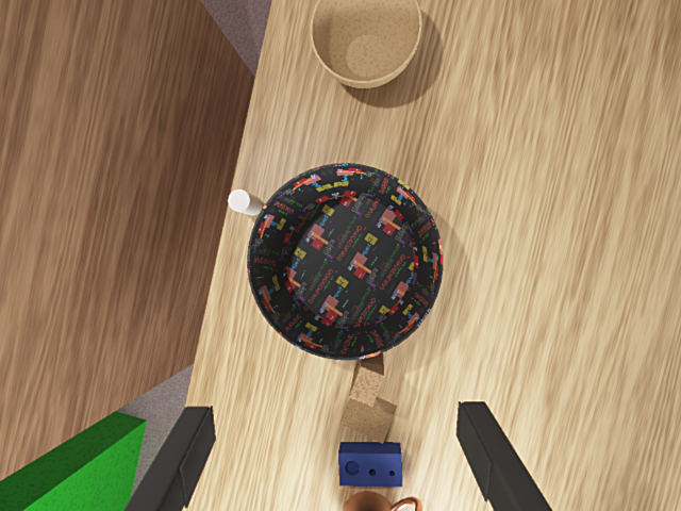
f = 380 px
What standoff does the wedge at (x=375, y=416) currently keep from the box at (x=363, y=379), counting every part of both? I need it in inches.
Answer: about 0.9 inches
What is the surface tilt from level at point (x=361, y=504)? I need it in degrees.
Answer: about 82°
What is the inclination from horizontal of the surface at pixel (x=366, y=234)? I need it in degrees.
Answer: about 0°
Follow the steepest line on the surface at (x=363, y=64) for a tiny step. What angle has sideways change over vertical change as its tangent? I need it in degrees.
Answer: about 90°
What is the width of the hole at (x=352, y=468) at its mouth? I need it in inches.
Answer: about 0.8 inches
